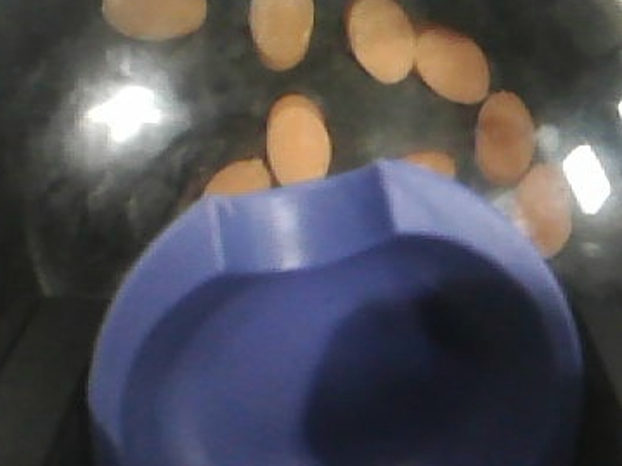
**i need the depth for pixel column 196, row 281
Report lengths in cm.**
8.5 centimeters.

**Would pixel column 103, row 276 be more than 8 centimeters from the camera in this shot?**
Yes.

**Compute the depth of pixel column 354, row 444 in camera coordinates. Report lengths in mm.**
95 millimeters.

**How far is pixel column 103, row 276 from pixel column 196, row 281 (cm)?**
8.2 centimeters.

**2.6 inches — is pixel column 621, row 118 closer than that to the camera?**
No.

